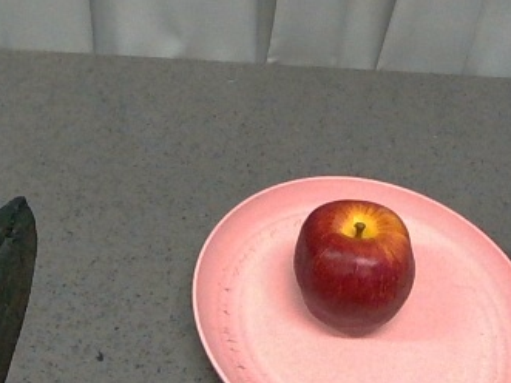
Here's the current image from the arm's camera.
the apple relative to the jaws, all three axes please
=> right 6.5 centimeters, down 19.6 centimeters and forward 19.1 centimeters
